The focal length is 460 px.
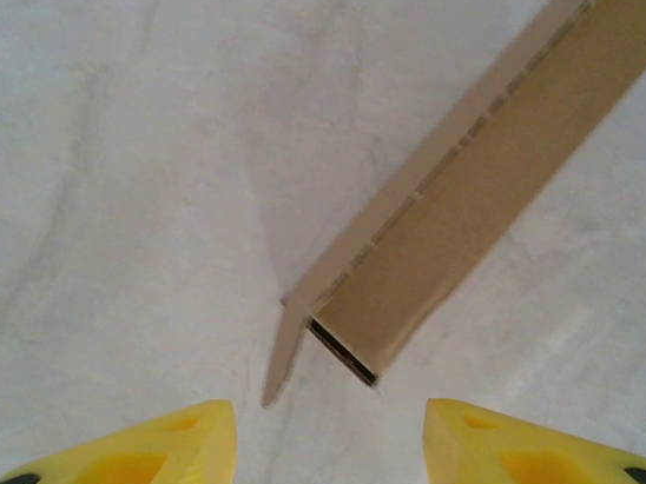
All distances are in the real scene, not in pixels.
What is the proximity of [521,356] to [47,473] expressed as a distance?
27.8cm

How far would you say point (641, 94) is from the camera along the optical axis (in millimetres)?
317

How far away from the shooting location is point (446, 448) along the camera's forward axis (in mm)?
78

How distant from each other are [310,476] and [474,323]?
136mm

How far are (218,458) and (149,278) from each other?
0.725 feet

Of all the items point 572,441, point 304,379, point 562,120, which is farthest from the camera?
point 304,379

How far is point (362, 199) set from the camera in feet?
0.973

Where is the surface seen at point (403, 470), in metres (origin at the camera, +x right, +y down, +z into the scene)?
(0.048, 0.137, 0.272)

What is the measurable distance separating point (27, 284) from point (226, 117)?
15.9 centimetres

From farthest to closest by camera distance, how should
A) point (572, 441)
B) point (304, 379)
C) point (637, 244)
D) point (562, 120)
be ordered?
1. point (637, 244)
2. point (304, 379)
3. point (562, 120)
4. point (572, 441)

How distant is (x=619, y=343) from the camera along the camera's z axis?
0.290 metres

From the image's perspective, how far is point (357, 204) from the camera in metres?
0.296

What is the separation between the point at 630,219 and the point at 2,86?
0.416 meters

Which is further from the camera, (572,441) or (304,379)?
(304,379)

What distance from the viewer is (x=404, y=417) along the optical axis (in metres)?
0.277

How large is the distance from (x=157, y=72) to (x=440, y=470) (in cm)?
29.6

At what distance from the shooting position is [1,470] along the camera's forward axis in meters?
0.262

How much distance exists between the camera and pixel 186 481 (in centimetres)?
6.4

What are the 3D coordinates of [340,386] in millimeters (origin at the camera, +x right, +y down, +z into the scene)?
(10, 88, 278)

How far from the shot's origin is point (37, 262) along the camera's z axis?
0.280 metres

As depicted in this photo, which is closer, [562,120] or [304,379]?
[562,120]

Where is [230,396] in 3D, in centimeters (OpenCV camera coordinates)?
(-5.5, 9.2, 27.4)

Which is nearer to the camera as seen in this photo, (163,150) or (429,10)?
(163,150)
